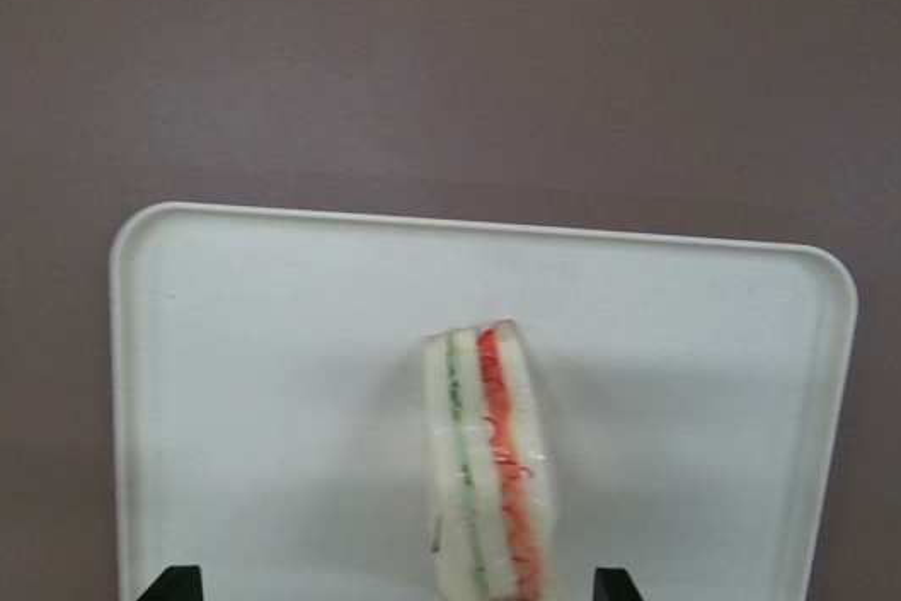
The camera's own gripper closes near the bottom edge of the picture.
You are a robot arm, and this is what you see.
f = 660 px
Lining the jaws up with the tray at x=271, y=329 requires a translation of 8 cm left and 4 cm up.
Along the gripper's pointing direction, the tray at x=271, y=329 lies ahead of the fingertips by 19 cm.
